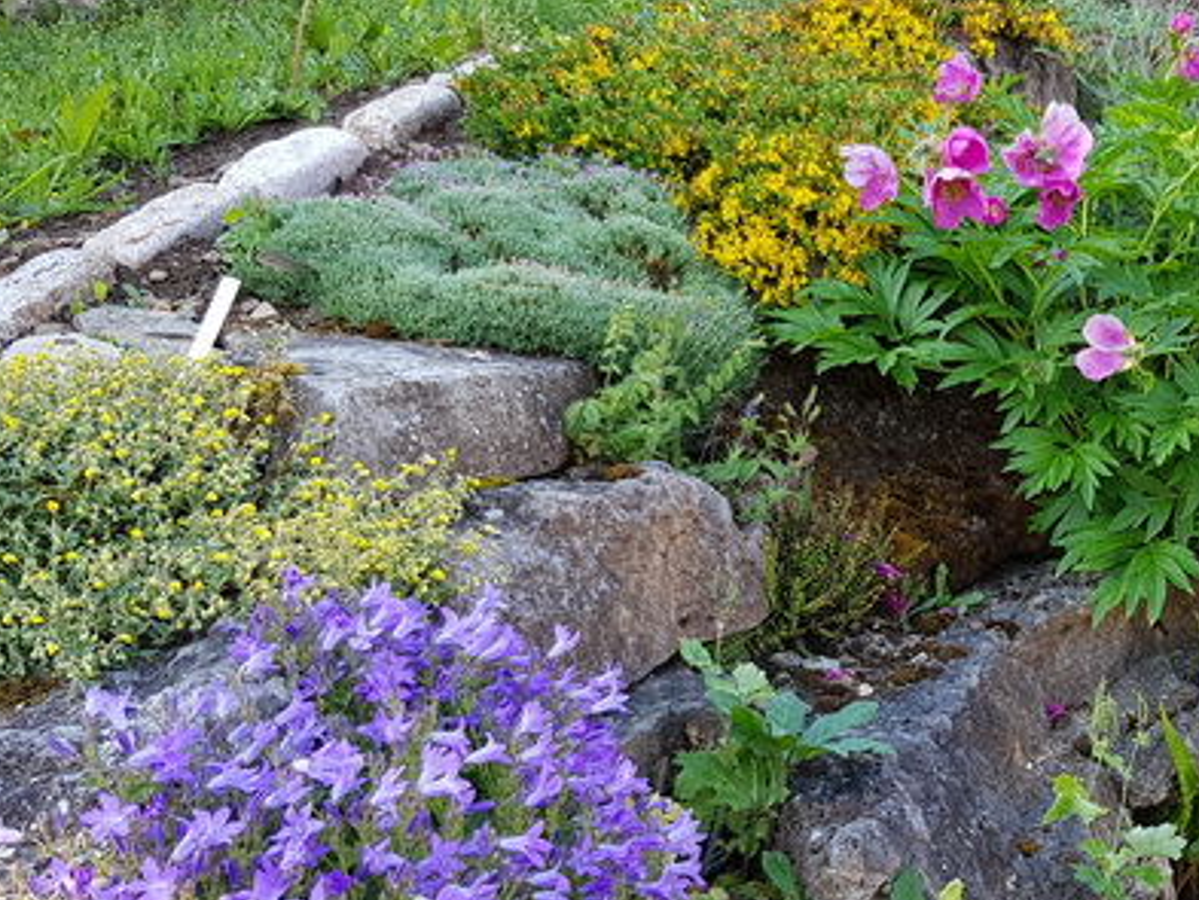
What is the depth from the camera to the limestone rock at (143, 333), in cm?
355.3
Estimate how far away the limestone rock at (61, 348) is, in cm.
334.4
